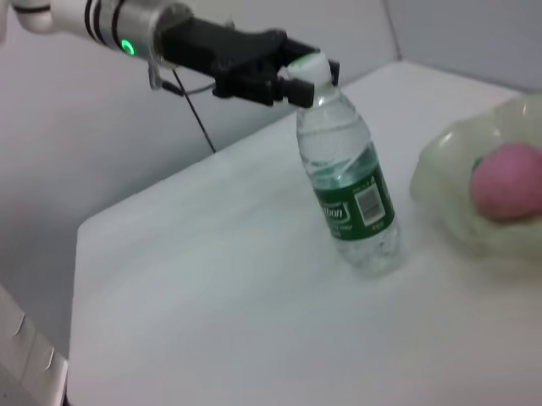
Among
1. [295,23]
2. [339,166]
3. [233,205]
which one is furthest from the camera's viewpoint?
[295,23]

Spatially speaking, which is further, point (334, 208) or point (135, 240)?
point (135, 240)

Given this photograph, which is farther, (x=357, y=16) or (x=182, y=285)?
(x=357, y=16)

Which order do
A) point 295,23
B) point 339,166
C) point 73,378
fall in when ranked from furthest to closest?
point 295,23
point 73,378
point 339,166

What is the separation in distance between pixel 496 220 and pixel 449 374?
158 millimetres

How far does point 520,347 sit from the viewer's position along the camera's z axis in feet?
1.14

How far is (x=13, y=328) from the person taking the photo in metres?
1.58

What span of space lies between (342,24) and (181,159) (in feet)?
1.14

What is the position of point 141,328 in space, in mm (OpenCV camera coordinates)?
(-137, 126, 523)

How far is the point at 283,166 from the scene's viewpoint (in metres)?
0.71

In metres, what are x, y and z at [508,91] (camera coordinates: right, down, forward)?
(0.287, -0.140, 0.641)

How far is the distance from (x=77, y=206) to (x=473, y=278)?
647 mm

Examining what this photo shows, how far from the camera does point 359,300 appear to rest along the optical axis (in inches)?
17.28

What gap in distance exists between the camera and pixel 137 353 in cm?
49.2

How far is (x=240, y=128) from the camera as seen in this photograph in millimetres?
894

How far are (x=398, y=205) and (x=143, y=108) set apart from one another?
1.551 ft

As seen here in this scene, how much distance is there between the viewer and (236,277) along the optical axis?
0.53 metres

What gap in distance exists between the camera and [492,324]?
1.212 ft

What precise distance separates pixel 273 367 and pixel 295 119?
0.50 meters

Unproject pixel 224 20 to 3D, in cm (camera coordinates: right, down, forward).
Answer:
(-8.1, -28.7, 80.5)

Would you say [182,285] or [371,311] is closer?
[371,311]

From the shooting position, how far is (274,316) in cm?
46.1

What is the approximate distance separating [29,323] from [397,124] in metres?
1.45
